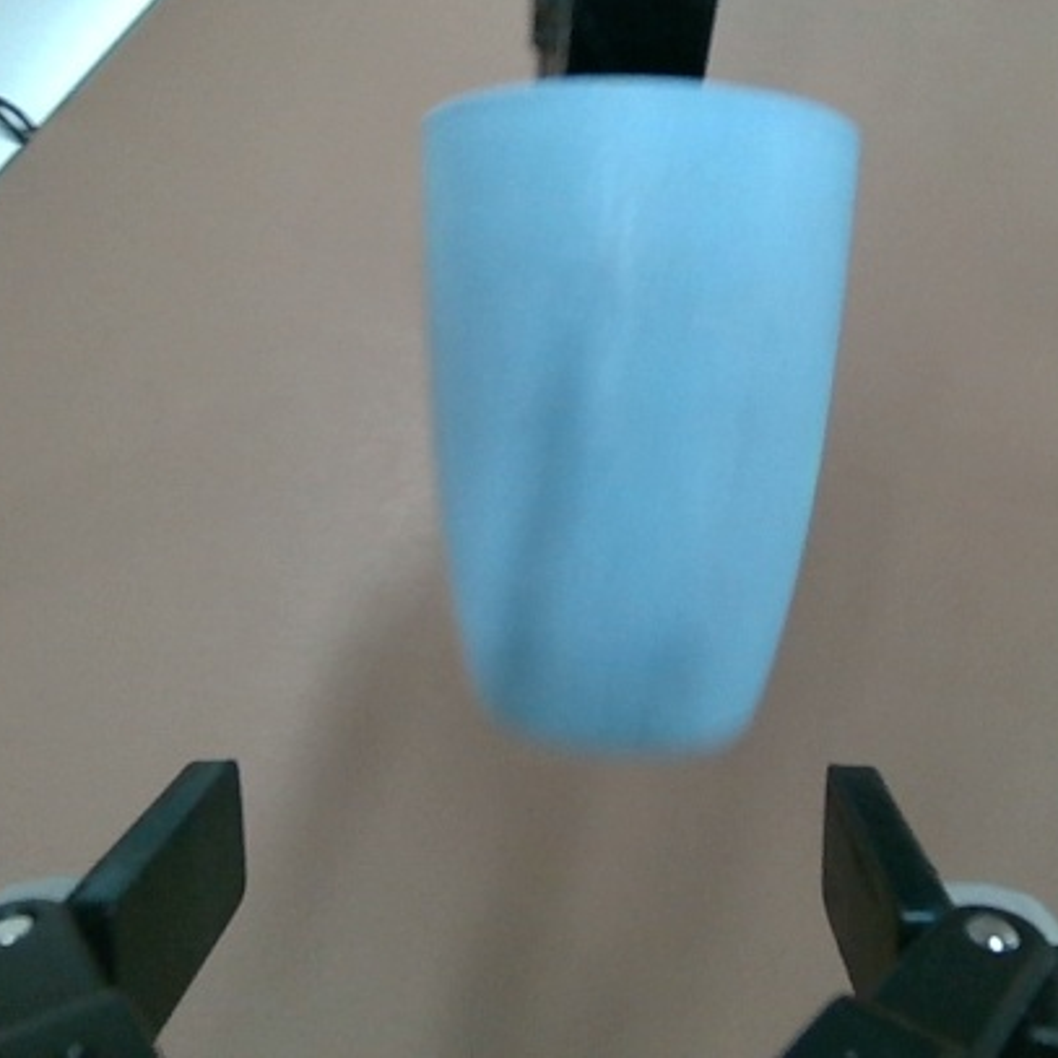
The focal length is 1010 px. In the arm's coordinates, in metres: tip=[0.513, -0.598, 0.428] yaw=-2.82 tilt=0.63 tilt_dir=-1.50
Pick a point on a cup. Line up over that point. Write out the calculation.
Cup: at (635, 237)
Spot straight below the gripper: (442, 960)
Error right in the picture ≈ 0.015 m
Error up in the picture ≈ 0.102 m
Picture right, in the arm's axes = (cos(yaw), sin(yaw)) = (cos(-2.82), sin(-2.82)) = (-0.949, -0.316)
Picture up, in the arm's axes = (-sin(yaw), cos(yaw)) = (0.316, -0.949)
Move = error right × picture right + error up × picture up = 0.015 × (-0.949, -0.316) + 0.102 × (0.316, -0.949) = (0.018, -0.102) m
Goal = tip + move = (0.513, -0.598) + (0.018, -0.102) = (0.531, -0.700) m
Length of the move = √(0.018² + (-0.102)²) = 0.104 m
Lined up before moving (within 0.02 m)? 0.104 ≥ 0.02, so no
